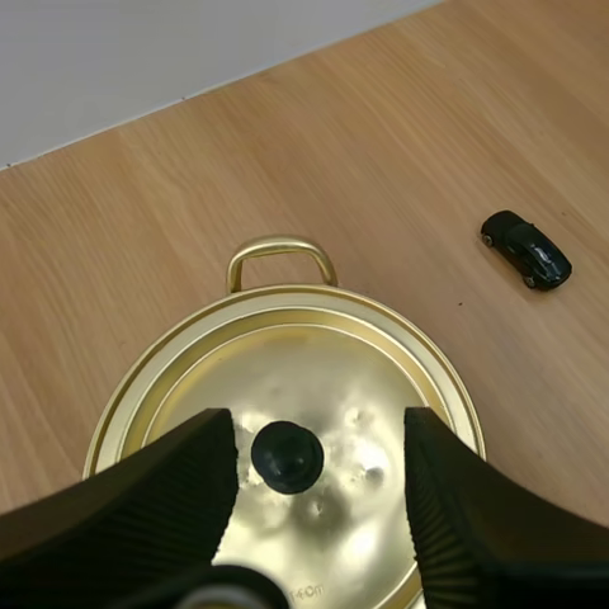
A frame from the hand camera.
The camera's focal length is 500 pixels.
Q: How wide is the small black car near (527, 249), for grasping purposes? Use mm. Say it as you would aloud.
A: Twenty-nine millimetres
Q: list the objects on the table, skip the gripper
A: gold-colored lidded pot, black toy car
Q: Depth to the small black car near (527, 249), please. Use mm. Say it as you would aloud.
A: Three hundred twenty-five millimetres
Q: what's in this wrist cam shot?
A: A gripper is above a gold-colored pot lid with a black knob, on a wood-grain table with a small dark toy car off to the right.
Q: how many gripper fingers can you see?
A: two
